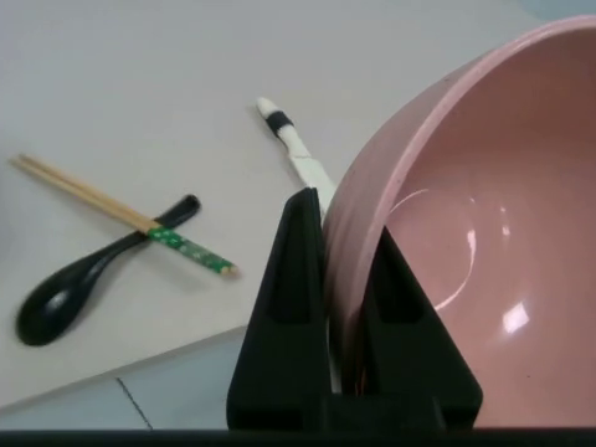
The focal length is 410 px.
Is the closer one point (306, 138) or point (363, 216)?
point (363, 216)

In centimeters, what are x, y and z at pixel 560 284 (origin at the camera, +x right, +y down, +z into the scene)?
(10.1, 2.4, 15.3)

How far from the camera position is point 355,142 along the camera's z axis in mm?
475

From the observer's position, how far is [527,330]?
15.5 cm

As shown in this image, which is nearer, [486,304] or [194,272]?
[486,304]

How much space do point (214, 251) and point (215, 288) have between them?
0.037 m

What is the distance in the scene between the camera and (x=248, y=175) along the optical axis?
0.415 m

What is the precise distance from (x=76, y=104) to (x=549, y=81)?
0.472 meters

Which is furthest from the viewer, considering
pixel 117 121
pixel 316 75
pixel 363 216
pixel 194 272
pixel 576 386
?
pixel 316 75

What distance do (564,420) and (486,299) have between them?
1.90 inches

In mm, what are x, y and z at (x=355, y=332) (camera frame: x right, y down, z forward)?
(11, 22, 80)

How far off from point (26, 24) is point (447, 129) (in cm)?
63.2

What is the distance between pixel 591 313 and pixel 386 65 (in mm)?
546

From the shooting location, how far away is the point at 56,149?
400mm

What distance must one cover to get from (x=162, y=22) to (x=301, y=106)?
0.271 meters

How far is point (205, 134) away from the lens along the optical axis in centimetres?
44.6

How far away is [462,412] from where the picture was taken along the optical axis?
6.0cm

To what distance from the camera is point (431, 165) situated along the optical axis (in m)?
0.145

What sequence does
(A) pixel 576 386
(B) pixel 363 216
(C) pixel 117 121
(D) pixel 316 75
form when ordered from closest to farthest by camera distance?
(B) pixel 363 216 → (A) pixel 576 386 → (C) pixel 117 121 → (D) pixel 316 75

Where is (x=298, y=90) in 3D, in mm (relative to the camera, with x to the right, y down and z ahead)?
(0, -177, 532)

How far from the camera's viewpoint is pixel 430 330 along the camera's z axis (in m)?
0.073

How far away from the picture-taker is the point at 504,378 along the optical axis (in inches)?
5.90

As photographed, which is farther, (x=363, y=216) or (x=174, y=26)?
(x=174, y=26)
